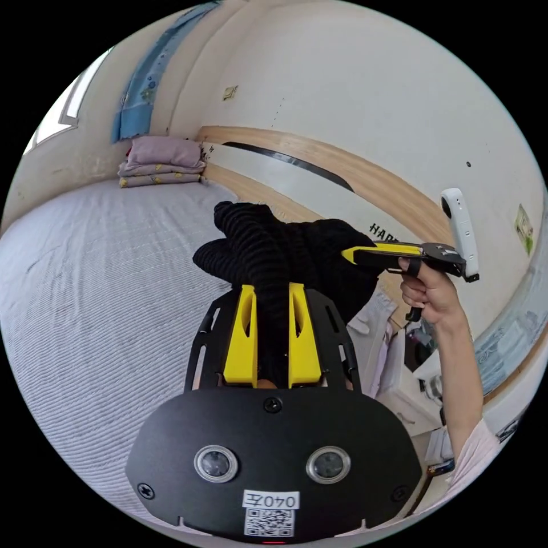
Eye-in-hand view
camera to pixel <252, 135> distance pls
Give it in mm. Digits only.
741
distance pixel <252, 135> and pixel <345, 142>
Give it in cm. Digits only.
57.5
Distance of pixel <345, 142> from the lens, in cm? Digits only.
52.0
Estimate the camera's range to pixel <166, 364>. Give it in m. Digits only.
0.254
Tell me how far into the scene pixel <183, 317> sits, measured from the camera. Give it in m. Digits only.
0.346
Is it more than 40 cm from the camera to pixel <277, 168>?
Yep
